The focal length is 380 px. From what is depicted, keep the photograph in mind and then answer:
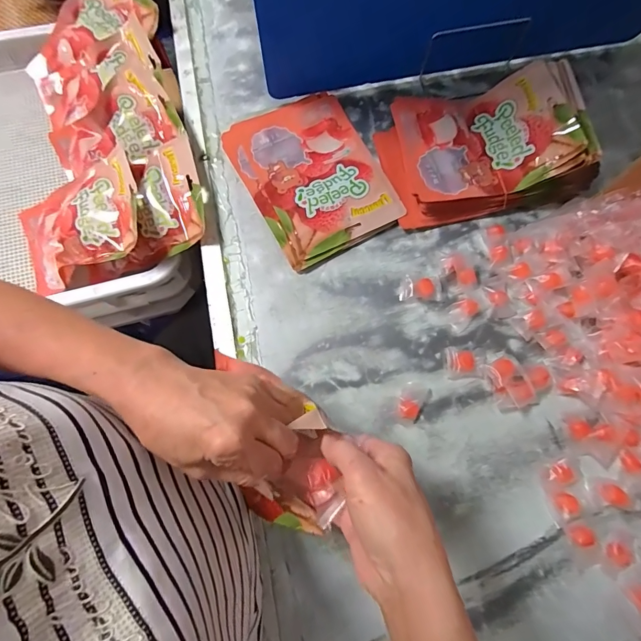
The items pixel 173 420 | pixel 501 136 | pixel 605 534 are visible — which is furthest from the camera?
pixel 501 136

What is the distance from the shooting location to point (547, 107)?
1.479 ft

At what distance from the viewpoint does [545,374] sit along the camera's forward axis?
1.418 feet

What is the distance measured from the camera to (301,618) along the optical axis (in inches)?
15.27

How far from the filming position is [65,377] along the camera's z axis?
26.5 cm

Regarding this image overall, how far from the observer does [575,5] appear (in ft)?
1.839

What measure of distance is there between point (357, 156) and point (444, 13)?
289mm

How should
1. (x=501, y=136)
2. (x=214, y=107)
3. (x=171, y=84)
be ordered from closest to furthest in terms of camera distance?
(x=501, y=136), (x=214, y=107), (x=171, y=84)

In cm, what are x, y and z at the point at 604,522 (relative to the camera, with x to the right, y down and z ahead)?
(30.7, 21.7, 40.4)

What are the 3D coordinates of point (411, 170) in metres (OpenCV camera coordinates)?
(0.116, -0.192, 0.467)

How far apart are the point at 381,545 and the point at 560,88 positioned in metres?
0.547

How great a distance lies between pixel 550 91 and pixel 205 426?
0.548m

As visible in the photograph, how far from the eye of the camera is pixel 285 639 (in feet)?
1.253

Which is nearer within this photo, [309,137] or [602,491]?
[602,491]

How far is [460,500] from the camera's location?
412mm

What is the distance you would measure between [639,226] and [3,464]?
495 millimetres

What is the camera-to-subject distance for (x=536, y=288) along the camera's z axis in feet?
1.501

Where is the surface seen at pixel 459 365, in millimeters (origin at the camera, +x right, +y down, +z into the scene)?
(163, 52, 438)

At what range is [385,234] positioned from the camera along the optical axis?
494 millimetres

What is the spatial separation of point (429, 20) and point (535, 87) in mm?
225

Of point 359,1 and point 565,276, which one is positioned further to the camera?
point 359,1

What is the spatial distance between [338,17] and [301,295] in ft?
1.324

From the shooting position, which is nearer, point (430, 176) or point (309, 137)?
point (430, 176)
